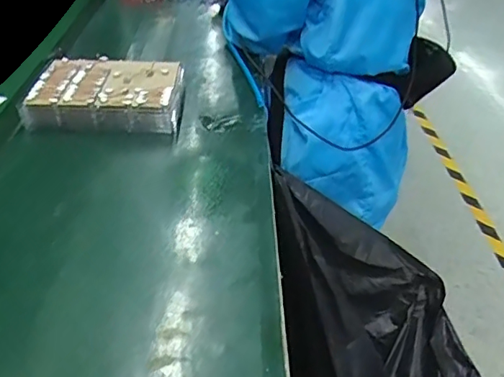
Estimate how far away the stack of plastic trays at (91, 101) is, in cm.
79.4
